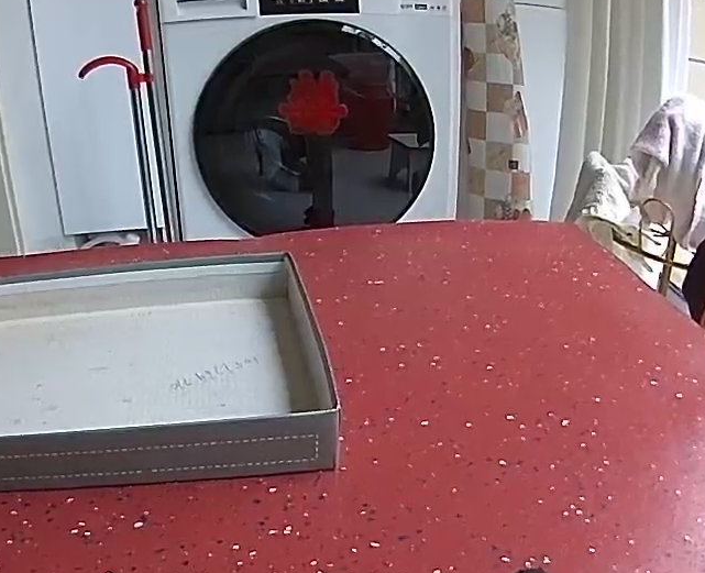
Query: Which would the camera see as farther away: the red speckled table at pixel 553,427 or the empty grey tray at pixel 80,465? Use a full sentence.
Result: Comparing how far the red speckled table at pixel 553,427 and the empty grey tray at pixel 80,465 are from the camera, the farther is the red speckled table.
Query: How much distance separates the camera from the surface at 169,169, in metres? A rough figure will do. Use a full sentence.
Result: From the lens, the surface at 169,169 is about 1.34 metres away.
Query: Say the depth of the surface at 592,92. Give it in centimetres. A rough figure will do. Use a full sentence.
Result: The camera is separated from the surface at 592,92 by 125 centimetres.
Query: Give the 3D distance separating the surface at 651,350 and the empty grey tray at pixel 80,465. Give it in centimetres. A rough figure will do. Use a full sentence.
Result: The segment joining the surface at 651,350 and the empty grey tray at pixel 80,465 has a length of 39 centimetres.
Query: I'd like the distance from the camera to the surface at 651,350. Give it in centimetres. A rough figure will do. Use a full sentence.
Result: The distance between the lens and the surface at 651,350 is 46 centimetres.
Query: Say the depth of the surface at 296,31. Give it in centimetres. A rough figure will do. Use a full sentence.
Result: The surface at 296,31 is at a depth of 128 centimetres.
